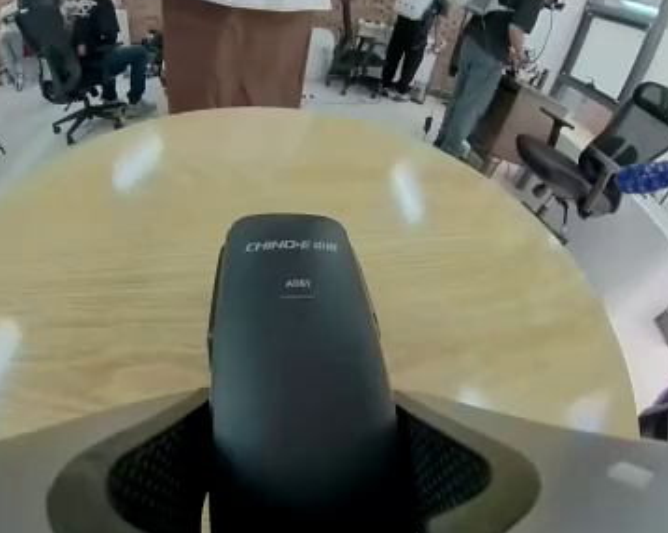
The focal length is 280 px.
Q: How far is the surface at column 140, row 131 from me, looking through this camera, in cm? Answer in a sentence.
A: The depth is 27.4cm.
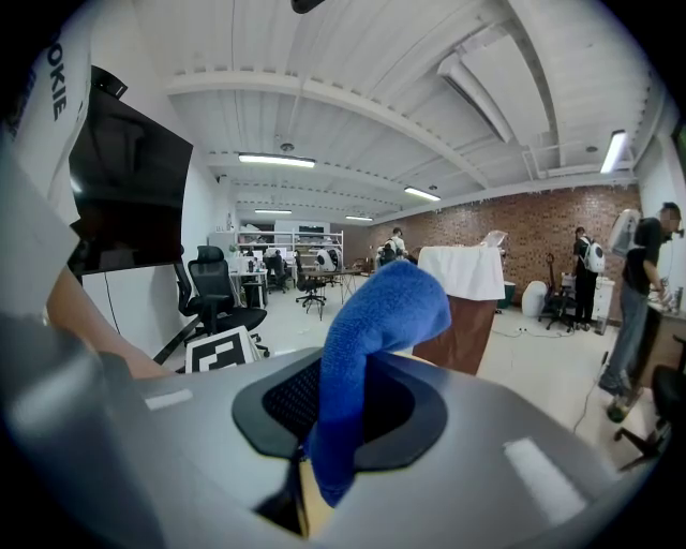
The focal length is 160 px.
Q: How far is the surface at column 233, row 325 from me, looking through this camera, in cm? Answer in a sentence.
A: The depth is 116.4cm.
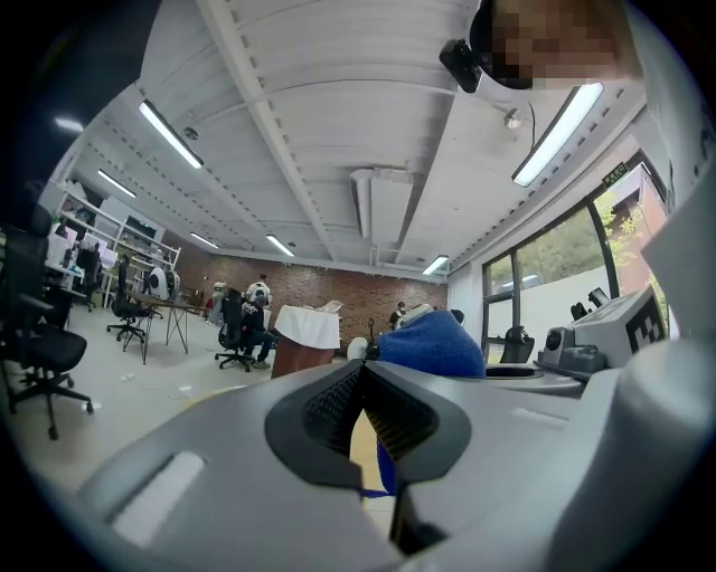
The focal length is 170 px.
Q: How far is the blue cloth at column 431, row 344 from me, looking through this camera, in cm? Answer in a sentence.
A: The depth is 11.4cm.
